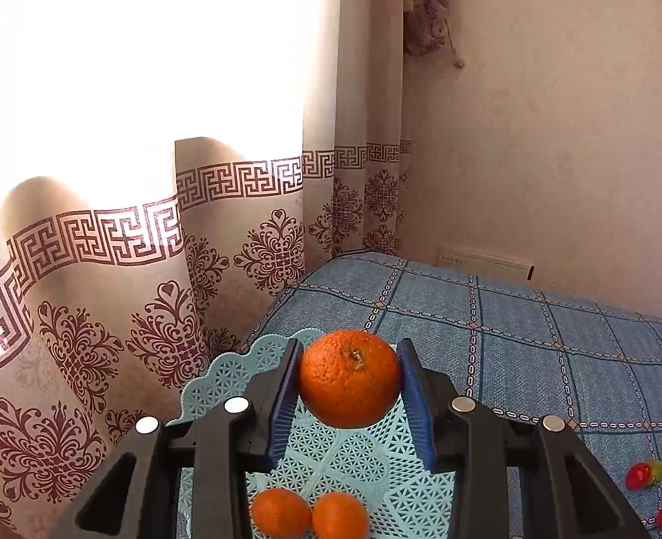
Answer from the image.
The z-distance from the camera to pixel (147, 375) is 10.9 inches.
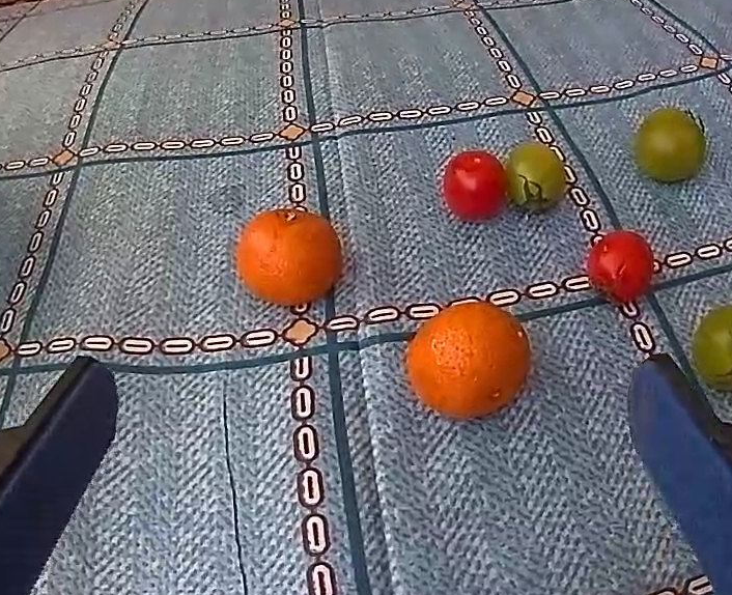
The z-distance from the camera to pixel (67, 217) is 11.2 inches.
